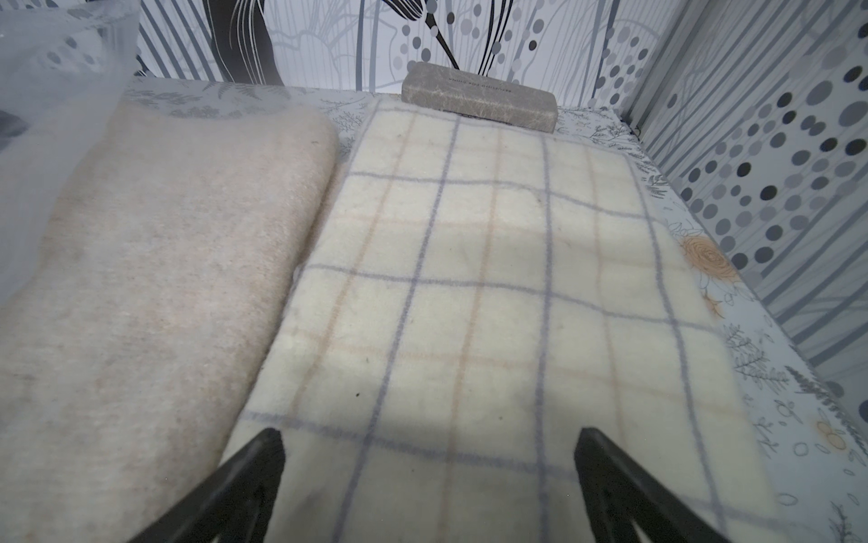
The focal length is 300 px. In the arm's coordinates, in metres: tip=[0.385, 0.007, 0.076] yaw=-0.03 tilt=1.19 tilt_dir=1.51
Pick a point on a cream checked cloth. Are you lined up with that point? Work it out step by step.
Cream checked cloth: pixel (498, 317)
Where the gripper would land if it went straight down: (427, 458)
Offset right in the image ≈ 0.031 m
Offset up in the image ≈ 0.052 m
Image right, in the arm's axes = (cos(yaw), sin(yaw)) = (cos(-0.03), sin(-0.03)) = (1.000, -0.030)
Image up, in the arm's axes = (-sin(yaw), cos(yaw)) = (0.030, 1.000)
Move = offset right × image right + offset up × image up = 0.031 × (1.000, -0.030) + 0.052 × (0.030, 1.000) = (0.033, 0.051) m
Target = tip + move = (0.385, 0.007) + (0.033, 0.051) = (0.418, 0.058) m
Length of the move = √(0.033² + 0.051²) = 0.061 m
Lined up (within 0.02 m)? 0.061 ≥ 0.02, so no
